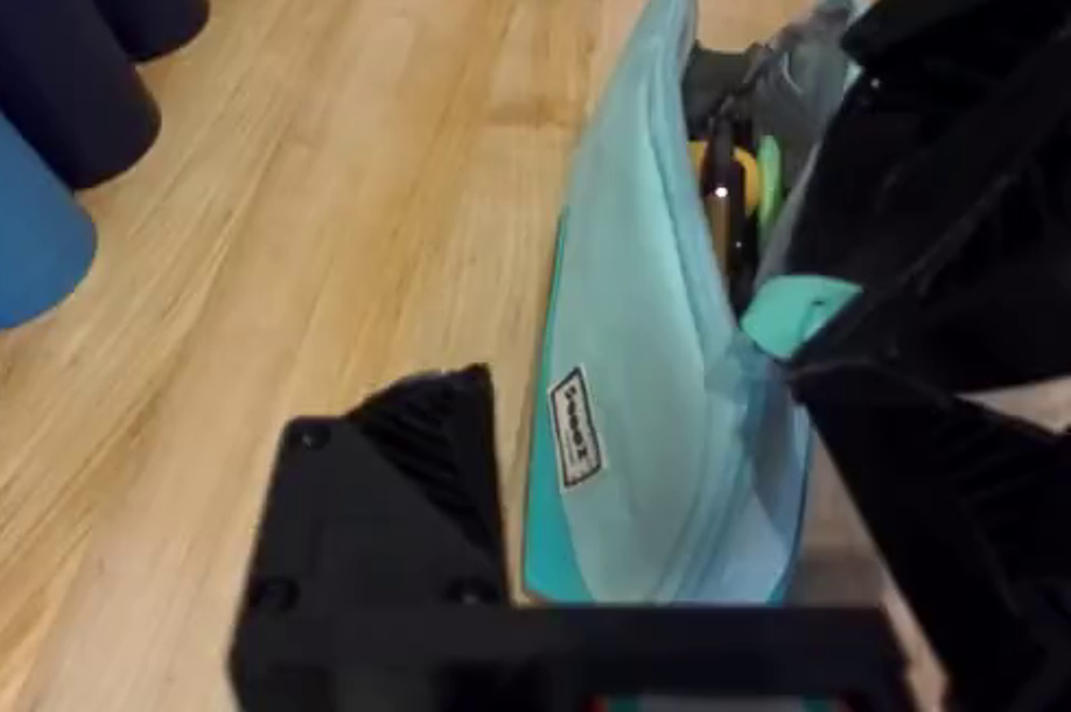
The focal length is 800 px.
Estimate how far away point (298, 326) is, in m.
0.314
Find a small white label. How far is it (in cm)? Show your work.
Location: (575, 435)
Edges: (567, 376), (584, 481)
Size in pixels = sqrt((584 - 567)**2 + (481 - 376)**2) = 106 px
Actual size ~ 3.2 cm
Distance = focal length * actual size / size in pixels = 800 * 3.2 / 106 = 24.2 cm
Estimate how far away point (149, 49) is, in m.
0.401
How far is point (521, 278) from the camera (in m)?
0.321
